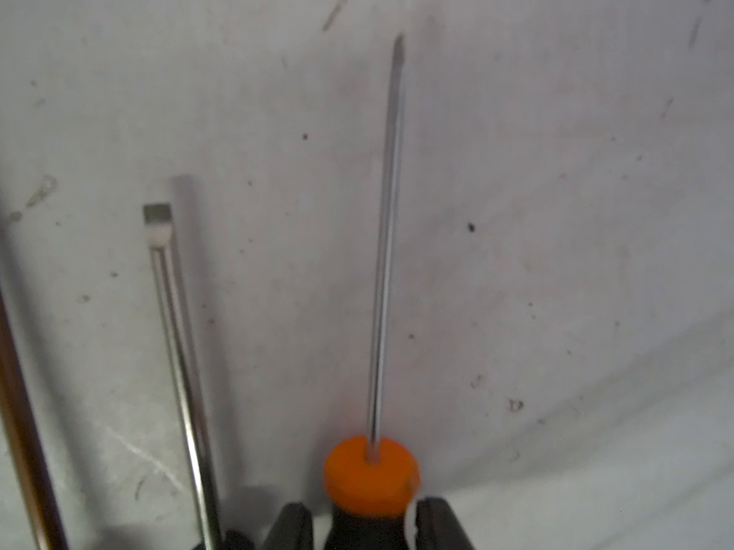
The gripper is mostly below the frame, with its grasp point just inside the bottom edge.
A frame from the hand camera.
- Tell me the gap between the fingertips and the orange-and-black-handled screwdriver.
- 1.4 cm
